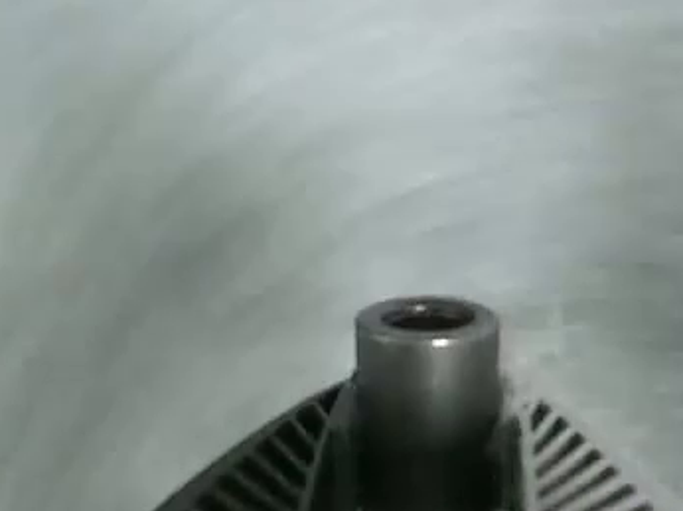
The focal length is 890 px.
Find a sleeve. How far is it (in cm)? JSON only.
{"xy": [427, 470], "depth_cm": 12.1}
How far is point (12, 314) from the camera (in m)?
0.295
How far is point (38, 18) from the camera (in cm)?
33.6
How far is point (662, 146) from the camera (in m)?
0.284
